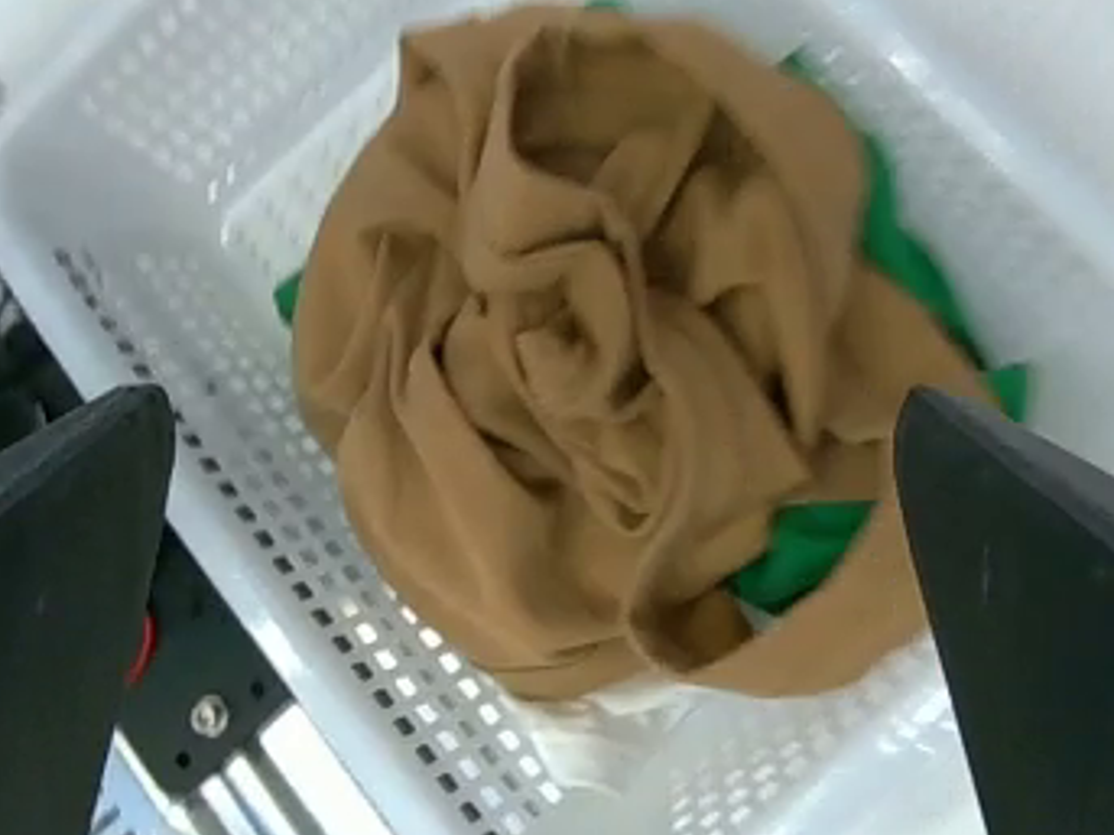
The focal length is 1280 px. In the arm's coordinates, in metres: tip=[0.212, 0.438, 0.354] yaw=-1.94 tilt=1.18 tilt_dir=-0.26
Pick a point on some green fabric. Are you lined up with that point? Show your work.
Green fabric: pixel (810, 534)
Spot straight below the gripper: (745, 556)
Offset right in the image ≈ 0.019 m
Offset up in the image ≈ 0.006 m
Image right, in the arm's axes = (cos(yaw), sin(yaw)) = (cos(-1.94), sin(-1.94)) = (-0.361, -0.933)
Image up, in the arm's axes = (-sin(yaw), cos(yaw)) = (0.933, -0.361)
Move = offset right × image right + offset up × image up = 0.019 × (-0.361, -0.933) + 0.006 × (0.933, -0.361) = (-0.001, -0.020) m
Target = tip + move = (0.212, 0.438) + (-0.001, -0.020) = (0.211, 0.418) m
Length of the move = √((-0.001)² + (-0.020)²) = 0.02002 m
Lined up (within 0.02 m)? 0.02002 ≥ 0.02, so no
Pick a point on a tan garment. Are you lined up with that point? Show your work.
Tan garment: pixel (602, 336)
Spot straight below the gripper: (745, 556)
Offset right in the image ≈ -0.032 m
Offset up in the image ≈ 0.057 m
Image right, in the arm's axes = (cos(yaw), sin(yaw)) = (cos(-1.94), sin(-1.94)) = (-0.361, -0.933)
Image up, in the arm's axes = (-sin(yaw), cos(yaw)) = (0.933, -0.361)
Move = offset right × image right + offset up × image up = -0.032 × (-0.361, -0.933) + 0.057 × (0.933, -0.361) = (0.065, 0.009) m
Target = tip + move = (0.212, 0.438) + (0.065, 0.009) = (0.277, 0.447) m
Length of the move = √(0.065² + 0.009²) = 0.066 m
Lined up (within 0.02 m)? 0.066 ≥ 0.02, so no
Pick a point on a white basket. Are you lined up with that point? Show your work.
White basket: pixel (154, 183)
Spot straight below the gripper: (745, 556)
Offset right in the image ≈ -0.222 m
Offset up in the image ≈ 0.147 m
Image right, in the arm's axes = (cos(yaw), sin(yaw)) = (cos(-1.94), sin(-1.94)) = (-0.361, -0.933)
Image up, in the arm's axes = (-sin(yaw), cos(yaw)) = (0.933, -0.361)
Move = offset right × image right + offset up × image up = -0.222 × (-0.361, -0.933) + 0.147 × (0.933, -0.361) = (0.217, 0.154) m
Target = tip + move = (0.212, 0.438) + (0.217, 0.154) = (0.429, 0.592) m
Length of the move = √(0.217² + 0.154²) = 0.266 m
Lined up (within 0.02 m)? 0.266 ≥ 0.02, so no
